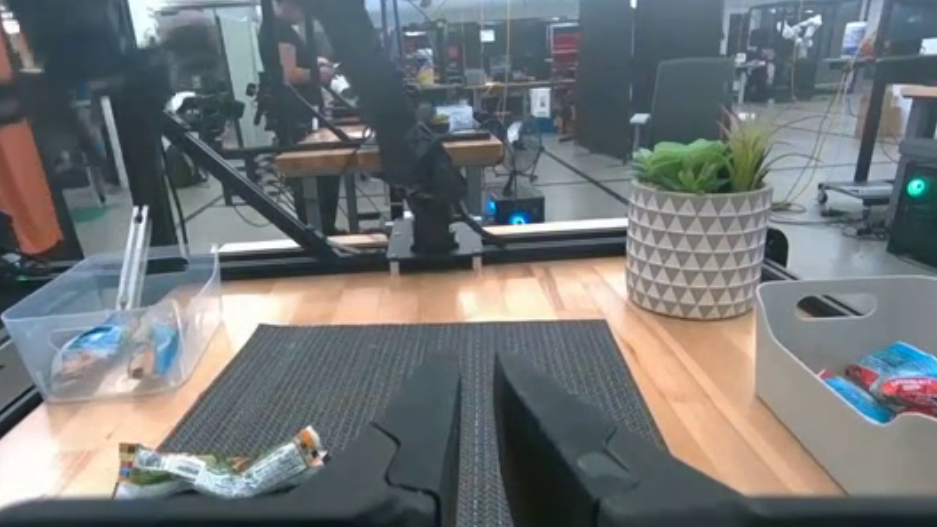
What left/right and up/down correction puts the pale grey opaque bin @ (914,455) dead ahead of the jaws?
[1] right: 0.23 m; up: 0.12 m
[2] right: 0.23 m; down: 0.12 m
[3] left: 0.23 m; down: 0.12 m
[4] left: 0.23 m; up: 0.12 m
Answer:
[2]
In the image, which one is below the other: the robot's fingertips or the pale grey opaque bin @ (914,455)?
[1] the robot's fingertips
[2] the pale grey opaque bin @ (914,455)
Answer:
[2]
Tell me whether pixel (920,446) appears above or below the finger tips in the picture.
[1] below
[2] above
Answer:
[1]
